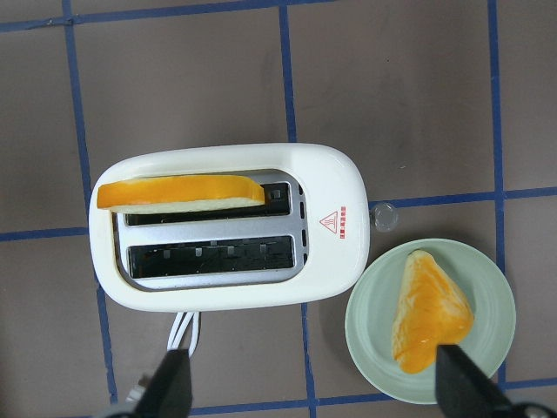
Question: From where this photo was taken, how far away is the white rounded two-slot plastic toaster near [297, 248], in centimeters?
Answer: About 31.8 cm.

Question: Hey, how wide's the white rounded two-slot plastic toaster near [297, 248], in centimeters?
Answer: About 12.7 cm.

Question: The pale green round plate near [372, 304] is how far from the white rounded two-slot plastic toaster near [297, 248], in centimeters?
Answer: About 21.0 cm.

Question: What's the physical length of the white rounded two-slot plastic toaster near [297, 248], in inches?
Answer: About 8.6 in.

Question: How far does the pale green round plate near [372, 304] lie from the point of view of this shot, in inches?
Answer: About 19.1 in.

